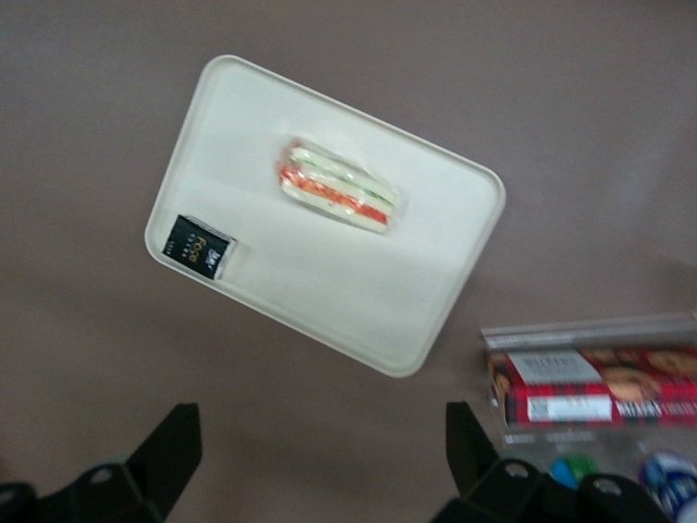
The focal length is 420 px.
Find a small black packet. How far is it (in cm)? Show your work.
Position in the image: (198, 246)
Edges: (170, 233), (221, 261)
Span in pixels = √((221 − 170)² + (261 − 233)²) = 58 px
True span ≈ 7.1 cm
Distance from the camera = focal length × true span / span in pixels = 420 × 7.1 / 58 = 51.4 cm
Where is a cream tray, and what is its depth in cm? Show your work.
Position in the image: (359, 295)
Edges: (176, 144), (463, 284)
Span in pixels = √((463 − 176)² + (284 − 144)²) = 319 px
True span ≈ 38.7 cm
Distance from the camera = focal length × true span / span in pixels = 420 × 38.7 / 319 = 51.0 cm
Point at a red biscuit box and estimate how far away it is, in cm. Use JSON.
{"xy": [599, 386], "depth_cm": 38.3}
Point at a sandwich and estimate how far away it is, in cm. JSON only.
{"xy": [335, 189], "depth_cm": 43.7}
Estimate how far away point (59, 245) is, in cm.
55.6
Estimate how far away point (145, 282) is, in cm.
54.6
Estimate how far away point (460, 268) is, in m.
0.491
